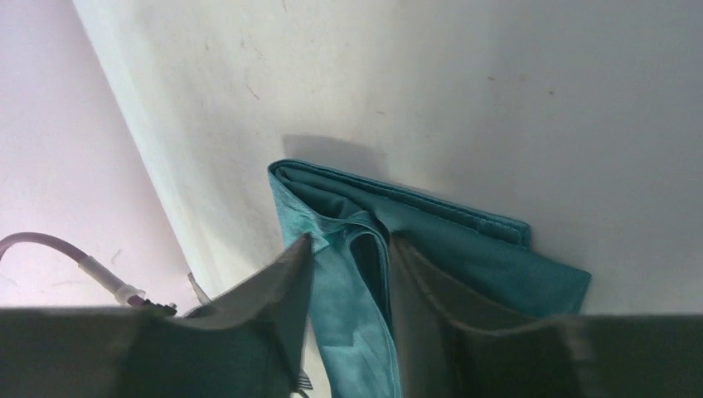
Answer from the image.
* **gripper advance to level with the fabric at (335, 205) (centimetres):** 1.9
